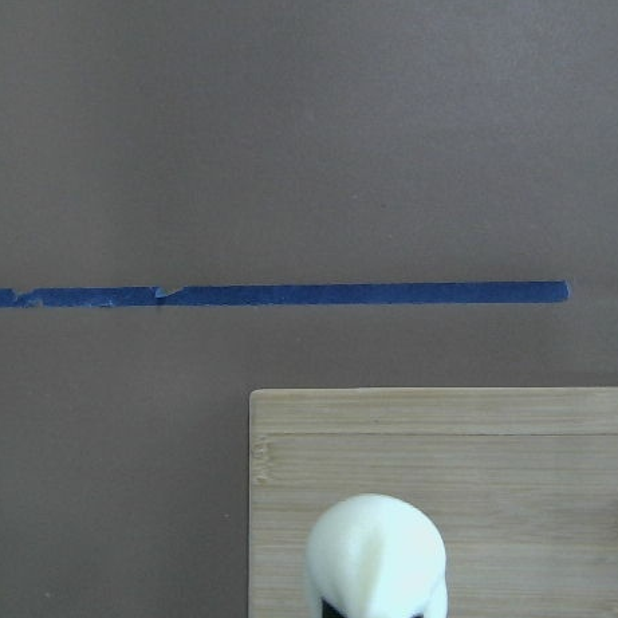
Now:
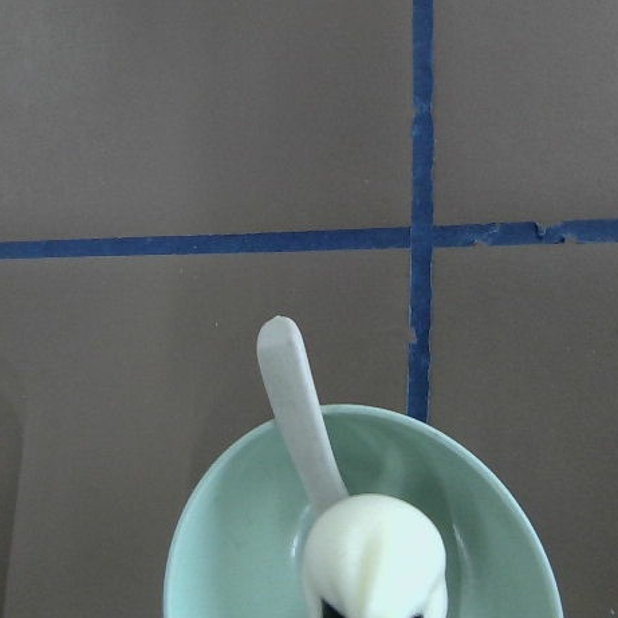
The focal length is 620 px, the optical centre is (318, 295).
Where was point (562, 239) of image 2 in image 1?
[32, 303]
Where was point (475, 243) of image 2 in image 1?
out of view
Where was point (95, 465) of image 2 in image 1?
out of view
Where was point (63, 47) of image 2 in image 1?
out of view
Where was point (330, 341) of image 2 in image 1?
out of view
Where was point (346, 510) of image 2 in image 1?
out of view
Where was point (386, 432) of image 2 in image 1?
out of view
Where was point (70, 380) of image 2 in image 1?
out of view
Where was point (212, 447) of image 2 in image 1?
out of view
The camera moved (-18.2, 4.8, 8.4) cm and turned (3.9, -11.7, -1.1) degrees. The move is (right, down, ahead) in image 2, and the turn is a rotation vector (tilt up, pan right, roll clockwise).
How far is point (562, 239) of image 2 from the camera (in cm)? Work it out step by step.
Match in image 1: (32, 303)
Lens distortion: small
Corrected for the turn = (32, 303) rotated by (-3.9, 11.7, 1.1) degrees = (173, 339)
Shift in x = 173 - 562 = -389 px
Pixels from centre = 173 - 318 = -145 px
Depth = (focal length × move right - pixels from centre × move ahead) / shift = (620 × (-18.2) - (-145) × 8.4) / (-389) = (-11284 - (-1218)) / (-389) = -10066 / (-389) = 25.9 cm
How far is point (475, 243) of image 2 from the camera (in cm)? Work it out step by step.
Match in image 1: out of view, so can't triangulate
Depth by eye ≈ 27.0 cm
